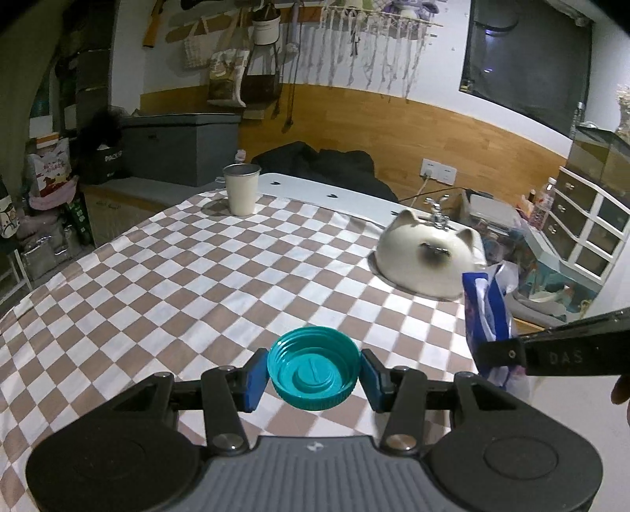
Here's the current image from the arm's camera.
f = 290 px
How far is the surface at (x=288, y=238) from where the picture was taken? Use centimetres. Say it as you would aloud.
fifty-six centimetres
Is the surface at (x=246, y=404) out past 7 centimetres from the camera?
yes
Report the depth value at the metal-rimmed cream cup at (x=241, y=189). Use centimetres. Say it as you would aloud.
fifty-eight centimetres
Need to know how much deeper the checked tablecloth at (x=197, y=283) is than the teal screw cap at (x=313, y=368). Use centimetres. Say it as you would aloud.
twenty-nine centimetres
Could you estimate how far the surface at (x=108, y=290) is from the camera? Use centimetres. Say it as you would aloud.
thirty-eight centimetres
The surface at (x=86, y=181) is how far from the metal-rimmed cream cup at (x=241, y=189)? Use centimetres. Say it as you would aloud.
one hundred seventy-one centimetres
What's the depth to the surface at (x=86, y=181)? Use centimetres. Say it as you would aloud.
one hundred forty-four centimetres
